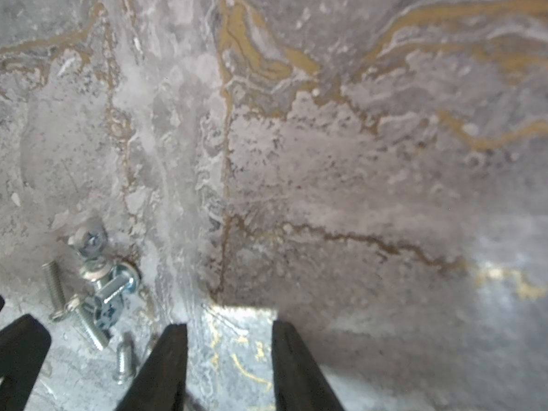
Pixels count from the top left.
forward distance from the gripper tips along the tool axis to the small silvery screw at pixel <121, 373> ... 14mm.
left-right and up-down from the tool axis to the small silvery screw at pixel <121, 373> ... Left by 45mm and down by 40mm.
